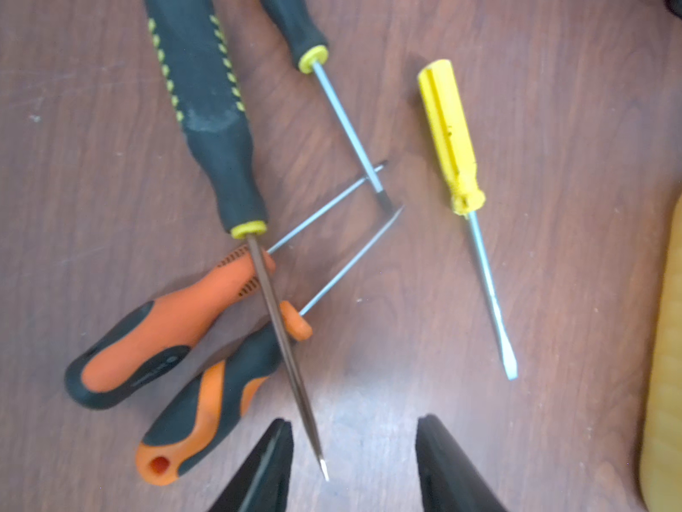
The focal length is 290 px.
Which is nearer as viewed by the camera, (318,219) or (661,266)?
(318,219)

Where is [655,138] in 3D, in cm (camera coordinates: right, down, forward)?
(20.1, -7.0, 17.2)

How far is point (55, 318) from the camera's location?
0.125m

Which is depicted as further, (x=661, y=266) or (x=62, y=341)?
(x=661, y=266)

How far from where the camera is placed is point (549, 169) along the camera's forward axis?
0.161m

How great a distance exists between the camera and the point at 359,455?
142mm

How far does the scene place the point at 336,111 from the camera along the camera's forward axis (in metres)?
0.135

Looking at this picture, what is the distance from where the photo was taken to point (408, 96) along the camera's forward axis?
0.487ft

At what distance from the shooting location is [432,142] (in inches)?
5.91

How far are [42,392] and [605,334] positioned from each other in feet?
0.943

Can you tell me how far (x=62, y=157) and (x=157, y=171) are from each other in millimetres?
35

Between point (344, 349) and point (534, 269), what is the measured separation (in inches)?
4.60

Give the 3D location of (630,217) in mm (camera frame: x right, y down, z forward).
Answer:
(181, -22, 168)

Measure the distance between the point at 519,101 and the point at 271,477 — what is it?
0.198 m

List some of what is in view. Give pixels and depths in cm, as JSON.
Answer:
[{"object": "desktop", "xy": [575, 221], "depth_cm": 16.3}]

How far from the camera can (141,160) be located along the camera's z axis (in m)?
0.130

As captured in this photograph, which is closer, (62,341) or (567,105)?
(62,341)

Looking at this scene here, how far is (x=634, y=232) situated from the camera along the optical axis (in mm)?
169
